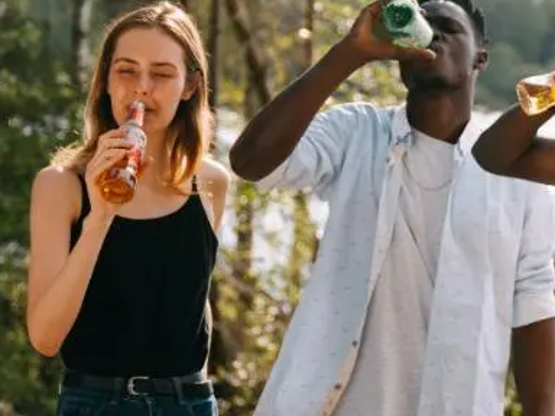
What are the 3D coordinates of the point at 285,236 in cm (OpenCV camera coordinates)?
(7, 24, 1336)

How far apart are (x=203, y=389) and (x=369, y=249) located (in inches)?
24.8

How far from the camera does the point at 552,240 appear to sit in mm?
4003

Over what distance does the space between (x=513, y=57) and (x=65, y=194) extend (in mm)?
7592

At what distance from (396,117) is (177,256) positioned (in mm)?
788

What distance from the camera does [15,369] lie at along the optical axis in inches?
547

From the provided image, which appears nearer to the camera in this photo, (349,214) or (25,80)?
(349,214)

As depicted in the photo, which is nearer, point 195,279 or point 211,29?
point 195,279

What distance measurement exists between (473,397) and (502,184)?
54 cm

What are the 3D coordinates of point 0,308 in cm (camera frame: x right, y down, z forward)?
(-256, 93, 1487)

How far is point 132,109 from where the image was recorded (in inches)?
138

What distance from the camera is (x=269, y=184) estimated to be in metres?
3.82

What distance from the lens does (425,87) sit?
4.00m

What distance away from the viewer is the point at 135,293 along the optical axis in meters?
3.44

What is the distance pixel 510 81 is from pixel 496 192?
605 centimetres

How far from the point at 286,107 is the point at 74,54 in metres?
11.5

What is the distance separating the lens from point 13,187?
14.2 metres

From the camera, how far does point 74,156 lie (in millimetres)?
3530

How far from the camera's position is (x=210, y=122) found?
3732mm

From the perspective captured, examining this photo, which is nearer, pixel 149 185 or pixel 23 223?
pixel 149 185

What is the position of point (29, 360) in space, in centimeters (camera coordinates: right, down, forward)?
(-220, 135, 1424)
